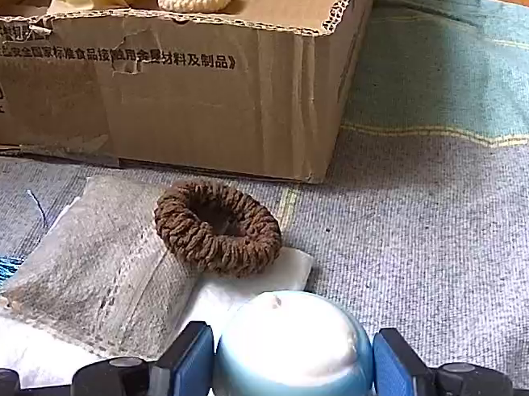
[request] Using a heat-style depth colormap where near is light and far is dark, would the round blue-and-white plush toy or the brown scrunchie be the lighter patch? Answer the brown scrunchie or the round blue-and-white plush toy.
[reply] The round blue-and-white plush toy.
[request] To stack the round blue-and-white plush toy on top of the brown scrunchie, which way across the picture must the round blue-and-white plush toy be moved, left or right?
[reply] Left.
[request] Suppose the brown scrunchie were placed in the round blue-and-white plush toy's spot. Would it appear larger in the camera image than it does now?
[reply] Yes.
